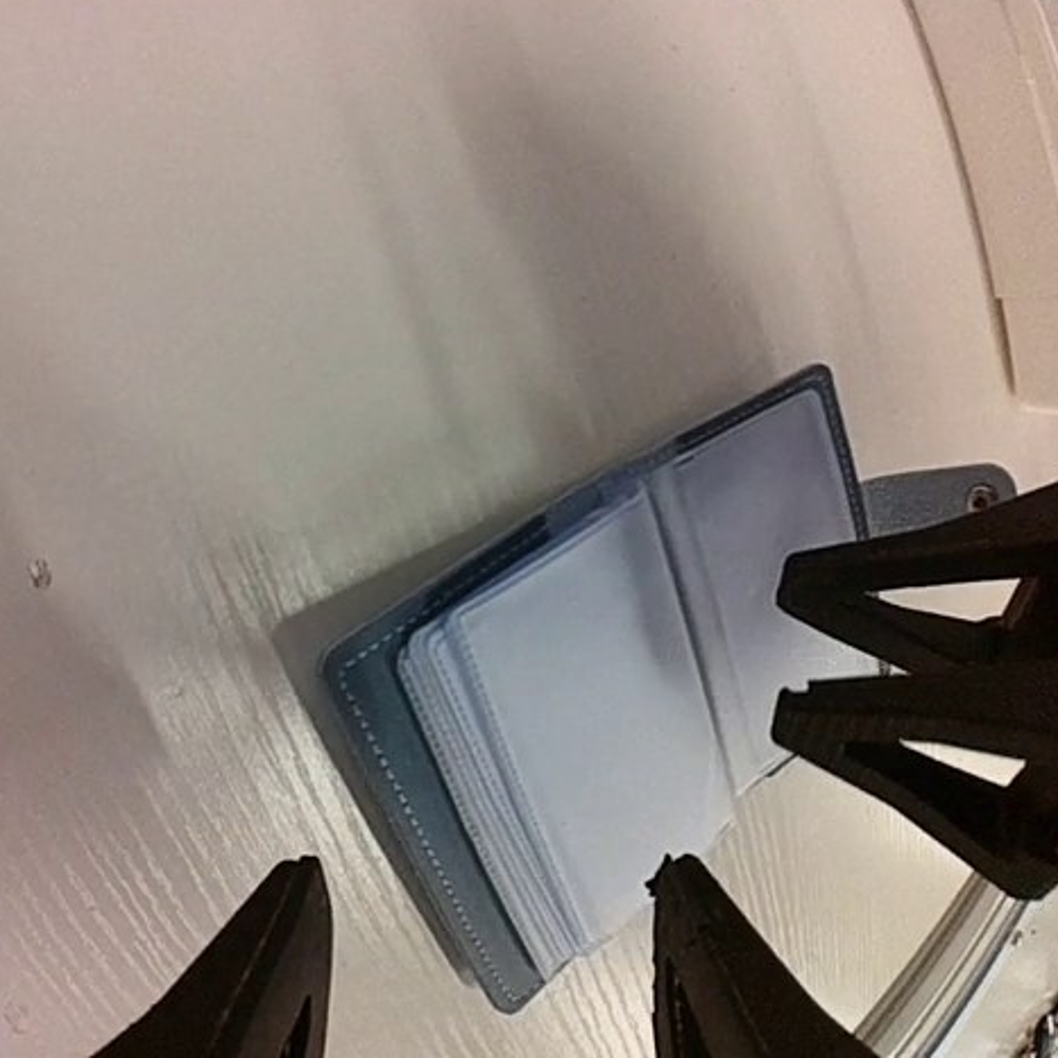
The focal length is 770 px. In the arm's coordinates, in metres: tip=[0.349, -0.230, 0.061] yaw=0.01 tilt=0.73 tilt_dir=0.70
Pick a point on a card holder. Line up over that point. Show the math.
Card holder: pixel (558, 712)
Going straight down, the gripper lands at: (319, 776)
Offset right in the picture: about 0.046 m
Offset up in the picture: about 0.010 m
Picture right, in the arm's axes = (cos(yaw), sin(yaw)) = (cos(0.01), sin(0.01)) = (1.000, 0.010)
Picture up, in the arm's axes = (-sin(yaw), cos(yaw)) = (-0.010, 1.000)
Move = offset right * picture right + offset up * picture up = 0.046 * (1.000, 0.010) + 0.010 * (-0.010, 1.000) = (0.046, 0.010) m
Goal = tip + move = (0.349, -0.230) + (0.046, 0.010) = (0.395, -0.220) m
Distance to move = sqrt(0.046^2 + 0.010^2) = 0.047 m
Lined up before moving (within 0.02 m)? 0.047 >= 0.02, so no
